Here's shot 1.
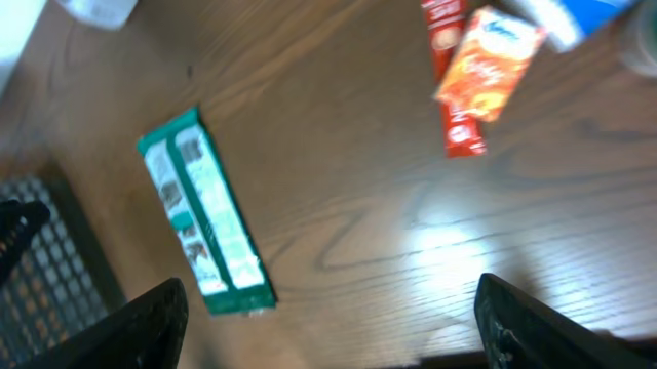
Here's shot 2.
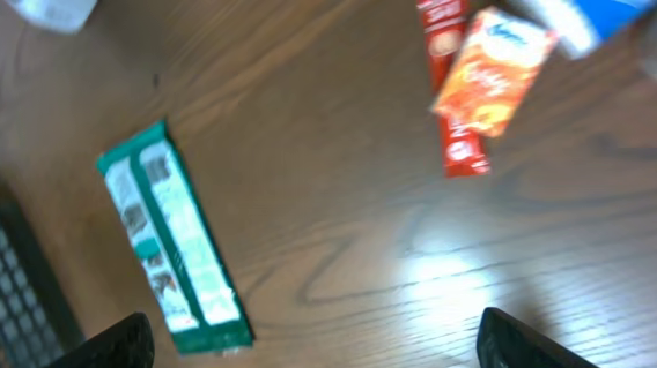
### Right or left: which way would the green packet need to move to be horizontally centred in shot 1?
Right.

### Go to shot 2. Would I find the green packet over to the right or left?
Left.

